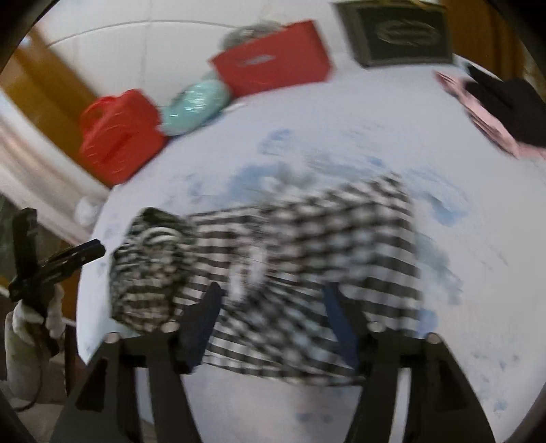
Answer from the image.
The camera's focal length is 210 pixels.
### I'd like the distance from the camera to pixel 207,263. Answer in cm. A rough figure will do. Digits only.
21

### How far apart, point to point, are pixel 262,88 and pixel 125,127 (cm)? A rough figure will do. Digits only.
41

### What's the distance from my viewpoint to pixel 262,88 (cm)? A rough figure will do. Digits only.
44

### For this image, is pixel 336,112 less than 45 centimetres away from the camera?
yep

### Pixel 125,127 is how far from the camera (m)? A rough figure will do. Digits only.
0.45

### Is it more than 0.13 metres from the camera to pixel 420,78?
yep

